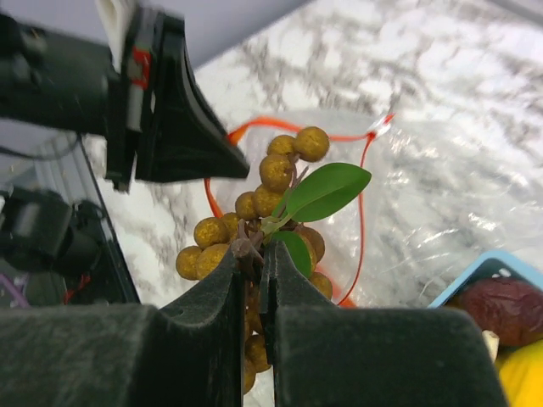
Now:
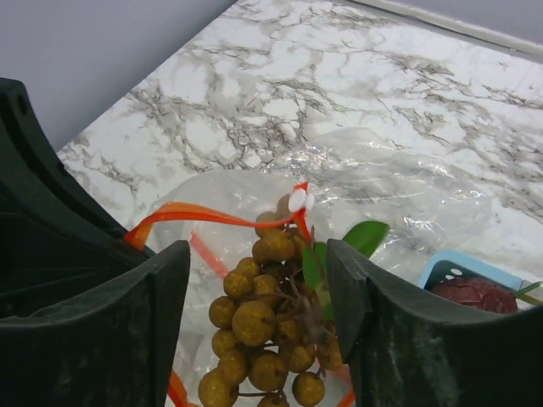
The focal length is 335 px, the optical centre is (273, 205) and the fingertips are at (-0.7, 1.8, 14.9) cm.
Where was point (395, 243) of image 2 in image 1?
[451, 236]
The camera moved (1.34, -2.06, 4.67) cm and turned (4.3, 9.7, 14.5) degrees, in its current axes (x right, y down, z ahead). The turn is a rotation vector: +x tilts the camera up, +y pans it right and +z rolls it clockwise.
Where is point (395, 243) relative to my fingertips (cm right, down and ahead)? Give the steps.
Match in image 1: (451, 236)
Lens distortion: small
With the camera's turn undone = (451, 236) rotated by (-4.3, -9.7, -14.5) degrees = (390, 222)
Parallax in y = 222 - 243 = -21 px
Pixels from centre = 222 - 205 = 17 px
Depth = (focal length · move down - pixels from centre · move ahead) / parallax = (335 · (-2.06) - 17 · 4.67) / (-21) = (-690.1 - 79.39) / (-21) = -769.49 / (-21) = 36.6 cm
Right of the camera ≈ 13.5 cm
Down from the camera ≈ 4.3 cm
From the fingertips = (right, down, depth) - fingertips = (13.5, 4.3, 36.6) - (-0.7, 1.8, 14.9) = (14.2, 2.5, 21.7) cm
Would the fingertips close on that exact spot? no
